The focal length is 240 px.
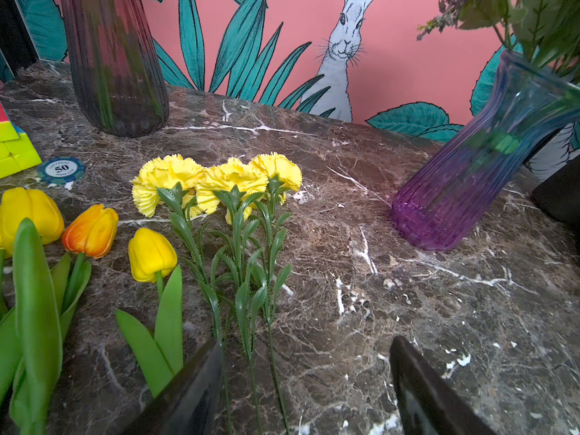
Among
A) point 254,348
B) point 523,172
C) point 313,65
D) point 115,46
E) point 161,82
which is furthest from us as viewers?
point 523,172

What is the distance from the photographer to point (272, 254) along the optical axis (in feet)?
0.837

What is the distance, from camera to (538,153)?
696 mm

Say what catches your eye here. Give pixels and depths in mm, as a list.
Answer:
- picked yellow flowers (223,180): 255 mm

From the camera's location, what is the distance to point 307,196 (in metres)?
0.355

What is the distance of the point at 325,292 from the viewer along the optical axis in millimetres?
266

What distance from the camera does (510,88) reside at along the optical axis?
21.2 cm

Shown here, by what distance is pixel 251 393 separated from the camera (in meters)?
0.197

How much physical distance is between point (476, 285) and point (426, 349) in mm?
142

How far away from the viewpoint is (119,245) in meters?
0.245

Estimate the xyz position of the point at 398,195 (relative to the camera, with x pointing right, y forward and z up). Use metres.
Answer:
(0.162, 0.356, 0.031)

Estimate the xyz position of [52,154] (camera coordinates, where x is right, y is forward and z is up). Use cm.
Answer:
(-27.0, 29.3, 6.7)

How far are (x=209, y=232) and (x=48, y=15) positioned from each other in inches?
17.20

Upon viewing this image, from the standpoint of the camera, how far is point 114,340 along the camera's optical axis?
0.651ft

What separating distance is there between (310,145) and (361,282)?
10.16 inches

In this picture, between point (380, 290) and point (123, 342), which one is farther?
point (380, 290)

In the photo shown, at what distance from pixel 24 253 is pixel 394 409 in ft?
0.974

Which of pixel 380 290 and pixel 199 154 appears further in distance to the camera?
pixel 199 154
